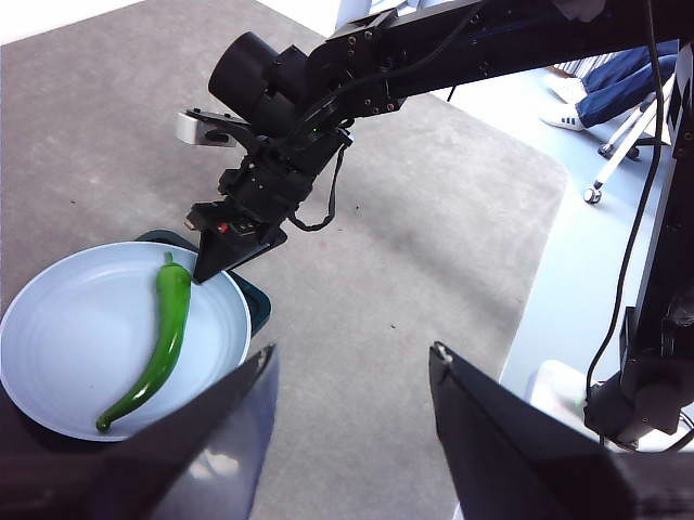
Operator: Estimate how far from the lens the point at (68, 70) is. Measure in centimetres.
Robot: 67.4 cm
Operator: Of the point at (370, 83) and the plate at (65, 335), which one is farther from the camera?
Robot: the plate at (65, 335)
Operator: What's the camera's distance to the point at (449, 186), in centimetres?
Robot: 73.0 cm
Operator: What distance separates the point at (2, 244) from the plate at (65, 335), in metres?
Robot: 0.129 m
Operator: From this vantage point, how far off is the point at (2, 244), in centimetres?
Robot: 48.3 cm
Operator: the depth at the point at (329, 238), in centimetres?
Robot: 60.0 cm
